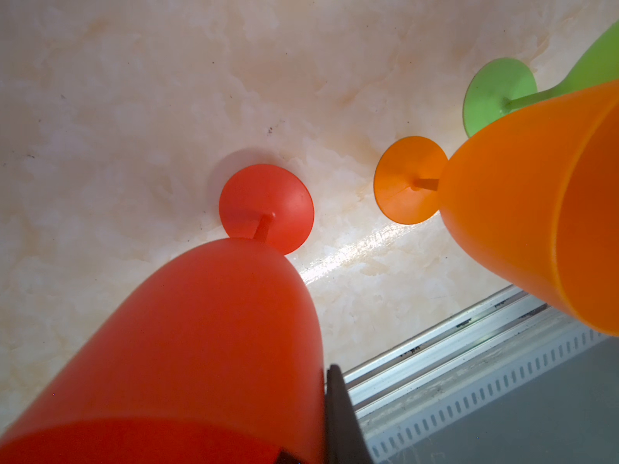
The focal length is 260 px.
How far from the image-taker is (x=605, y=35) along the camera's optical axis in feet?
0.438

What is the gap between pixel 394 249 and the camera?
0.249m

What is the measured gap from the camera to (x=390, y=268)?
0.254m

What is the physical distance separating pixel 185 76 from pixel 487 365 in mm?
405

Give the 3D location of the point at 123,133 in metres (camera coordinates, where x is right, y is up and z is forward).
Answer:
(-0.139, 0.070, 0.202)

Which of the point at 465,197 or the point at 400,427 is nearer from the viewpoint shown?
the point at 465,197

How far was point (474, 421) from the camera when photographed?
1.018ft

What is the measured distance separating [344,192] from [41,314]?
27.1cm

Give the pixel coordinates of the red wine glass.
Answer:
[200, 341]

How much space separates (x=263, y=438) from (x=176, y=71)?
22.6 cm

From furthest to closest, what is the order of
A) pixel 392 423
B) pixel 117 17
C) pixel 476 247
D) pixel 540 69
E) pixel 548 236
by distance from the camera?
pixel 392 423 > pixel 540 69 > pixel 117 17 > pixel 476 247 > pixel 548 236

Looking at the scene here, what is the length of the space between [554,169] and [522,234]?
0.021 m

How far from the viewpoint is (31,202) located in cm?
20.6

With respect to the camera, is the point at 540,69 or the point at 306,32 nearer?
the point at 306,32

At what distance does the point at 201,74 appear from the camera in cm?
19.9

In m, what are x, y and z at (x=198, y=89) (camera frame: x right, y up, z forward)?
(-0.083, 0.101, 0.201)

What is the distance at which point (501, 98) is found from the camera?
0.223m

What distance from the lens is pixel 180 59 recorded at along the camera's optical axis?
195 millimetres
